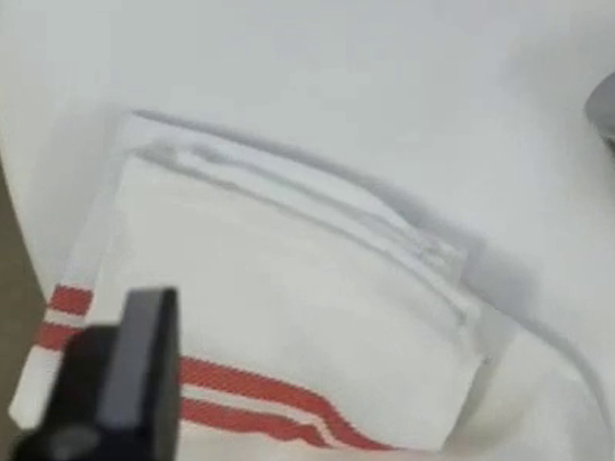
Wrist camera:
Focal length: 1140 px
Looking at this photo, what's the depth of point (499, 167)? Answer in a sentence.
The scene depth at point (499, 167) is 0.42 m.
What distance separates point (542, 89) from point (422, 11)? Answer in a sentence.
Point (542, 89) and point (422, 11) sit about 0.05 m from each other.
Is point (567, 86) or point (92, 455) the nearer one? Answer in a sentence.
Comparing point (567, 86) and point (92, 455), the smaller distance from the camera belongs to point (92, 455).
What is the depth value of point (268, 242)? Answer in a sentence.
Looking through the camera, point (268, 242) is about 0.40 m away.
Please report the distance between the lens and point (601, 98). Answer in a sentence.
Relative to the camera, point (601, 98) sits at a depth of 0.38 m.
Distance, point (268, 242) to point (567, 86)? Answer in a sentence.
The estimated distance from point (567, 86) to point (268, 242) is 0.12 m.
Next, the distance between point (601, 98) and point (92, 455). Answer in a sentence.
As the crow flies, point (601, 98) to point (92, 455) is 0.30 m.
